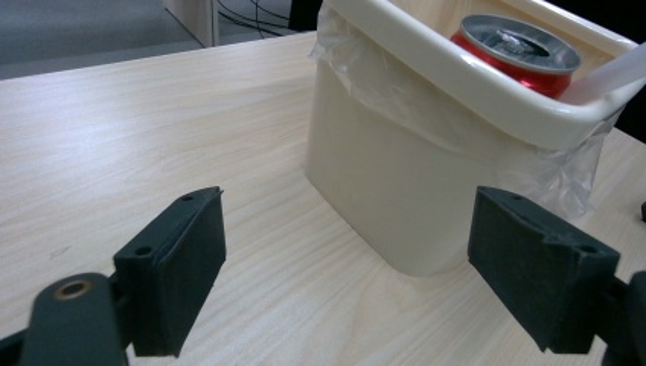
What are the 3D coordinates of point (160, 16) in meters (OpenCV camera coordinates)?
(-0.882, -0.909, 1.782)

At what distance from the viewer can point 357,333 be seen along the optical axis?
0.658 ft

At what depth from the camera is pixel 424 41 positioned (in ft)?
0.467

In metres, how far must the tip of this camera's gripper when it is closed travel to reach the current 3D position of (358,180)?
0.112

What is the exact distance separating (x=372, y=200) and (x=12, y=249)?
0.220 m

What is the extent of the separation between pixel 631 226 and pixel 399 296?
0.270 metres

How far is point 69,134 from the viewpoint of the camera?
0.861 ft

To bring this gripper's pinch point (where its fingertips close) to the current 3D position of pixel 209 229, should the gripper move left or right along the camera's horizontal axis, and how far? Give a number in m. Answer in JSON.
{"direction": "left", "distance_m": 0.039}

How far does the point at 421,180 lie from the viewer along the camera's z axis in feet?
0.598

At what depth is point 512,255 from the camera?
80 mm

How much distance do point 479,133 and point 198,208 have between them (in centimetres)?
11.9

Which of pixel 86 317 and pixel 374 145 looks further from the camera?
pixel 374 145

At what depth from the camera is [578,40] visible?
0.222 meters

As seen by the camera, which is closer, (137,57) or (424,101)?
(424,101)

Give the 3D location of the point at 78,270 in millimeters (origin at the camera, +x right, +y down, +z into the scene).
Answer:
(-144, 51, 194)

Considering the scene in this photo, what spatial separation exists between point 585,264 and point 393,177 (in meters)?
0.136

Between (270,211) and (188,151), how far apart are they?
0.090 m

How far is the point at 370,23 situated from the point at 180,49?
170.4 centimetres

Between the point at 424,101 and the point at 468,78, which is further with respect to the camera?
the point at 424,101

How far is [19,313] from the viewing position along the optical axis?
0.570 feet

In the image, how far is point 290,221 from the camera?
0.246 m

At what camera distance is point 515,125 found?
0.128 meters

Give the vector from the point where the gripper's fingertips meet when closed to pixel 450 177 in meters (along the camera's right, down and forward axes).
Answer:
(0.055, -0.010, 0.055)

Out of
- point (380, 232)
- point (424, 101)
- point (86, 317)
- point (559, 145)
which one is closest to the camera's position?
point (86, 317)

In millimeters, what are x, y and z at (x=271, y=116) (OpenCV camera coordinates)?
(-51, -66, 327)

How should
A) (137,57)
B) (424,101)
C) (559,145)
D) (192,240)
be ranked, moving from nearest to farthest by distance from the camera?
(192,240), (559,145), (424,101), (137,57)

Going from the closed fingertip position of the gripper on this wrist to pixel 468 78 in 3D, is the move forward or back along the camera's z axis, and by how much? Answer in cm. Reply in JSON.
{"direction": "forward", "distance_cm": 2.1}
